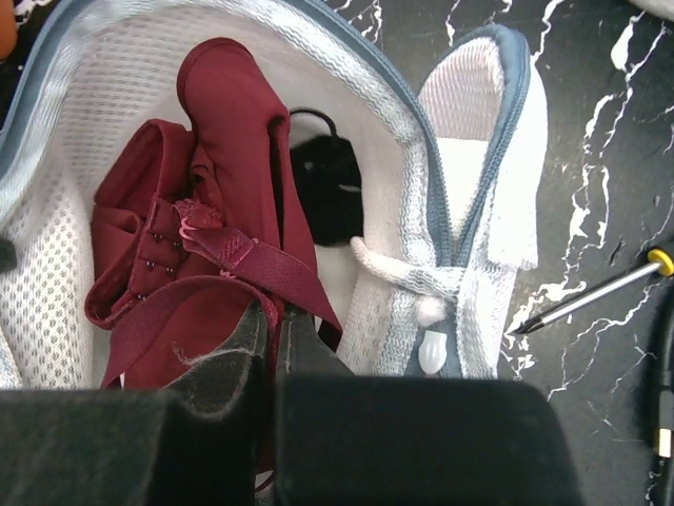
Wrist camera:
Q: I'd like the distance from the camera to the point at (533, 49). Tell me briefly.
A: In this image, the depth of the point at (533, 49) is roughly 26.6 centimeters.
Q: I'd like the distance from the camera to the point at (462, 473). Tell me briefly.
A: In this image, the depth of the point at (462, 473) is roughly 3.0 centimeters.
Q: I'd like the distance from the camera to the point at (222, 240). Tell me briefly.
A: In this image, the depth of the point at (222, 240) is roughly 13.6 centimeters.
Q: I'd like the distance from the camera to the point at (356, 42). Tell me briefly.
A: In this image, the depth of the point at (356, 42) is roughly 12.4 centimeters.
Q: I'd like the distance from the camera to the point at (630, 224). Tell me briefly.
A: In this image, the depth of the point at (630, 224) is roughly 24.8 centimeters.
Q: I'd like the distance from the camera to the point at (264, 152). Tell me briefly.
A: In this image, the depth of the point at (264, 152) is roughly 13.5 centimeters.
